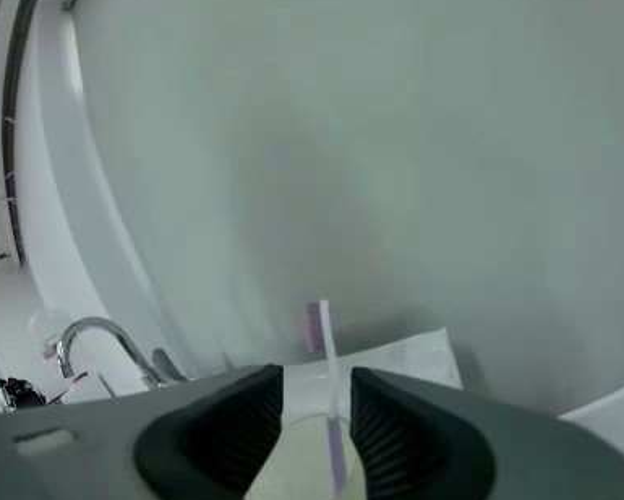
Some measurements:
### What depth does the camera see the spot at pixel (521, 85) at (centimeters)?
~21.1cm

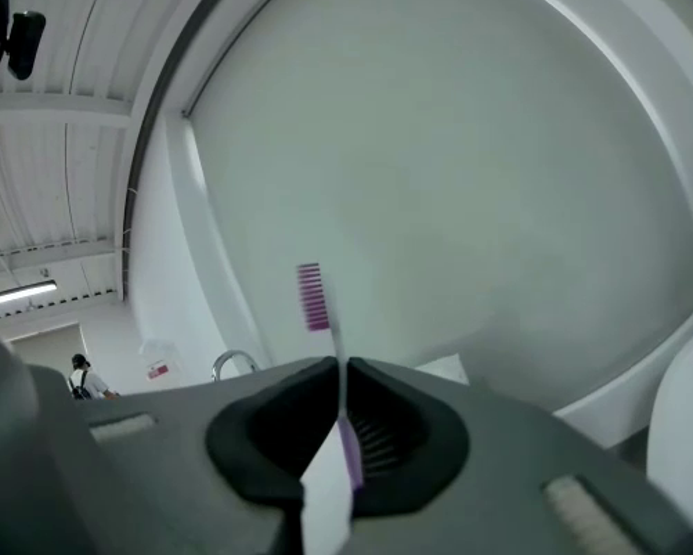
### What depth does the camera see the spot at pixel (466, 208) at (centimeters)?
~41.7cm

